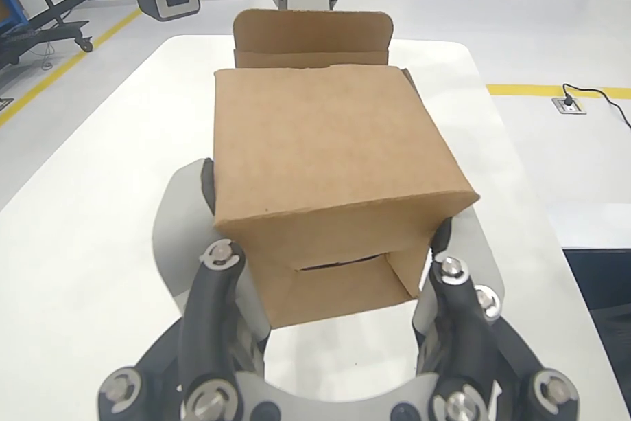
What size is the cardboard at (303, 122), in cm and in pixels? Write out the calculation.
Real span: about 14.9 cm
Edges: (248, 11), (393, 304)
Apparent span = sqrt((393 - 248)^2 + (304 - 11)^2) = 327 px
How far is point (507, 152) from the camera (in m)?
0.41
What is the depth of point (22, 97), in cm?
177.3
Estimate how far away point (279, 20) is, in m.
0.15
